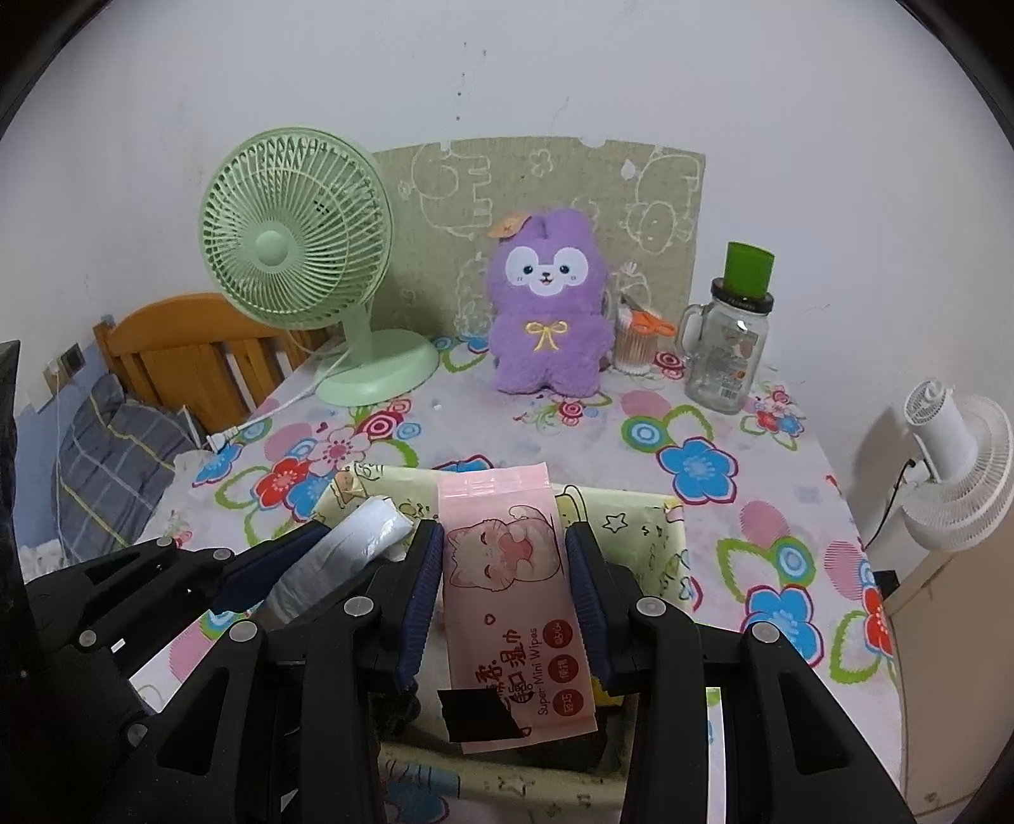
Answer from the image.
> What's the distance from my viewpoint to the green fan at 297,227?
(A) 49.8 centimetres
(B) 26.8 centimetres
(B)
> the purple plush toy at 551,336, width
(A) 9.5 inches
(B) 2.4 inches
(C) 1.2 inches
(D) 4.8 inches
(D)
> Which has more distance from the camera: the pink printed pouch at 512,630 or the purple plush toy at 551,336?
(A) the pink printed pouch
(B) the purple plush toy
(B)
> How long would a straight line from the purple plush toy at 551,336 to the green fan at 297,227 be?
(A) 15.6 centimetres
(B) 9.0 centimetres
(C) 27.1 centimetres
(C)
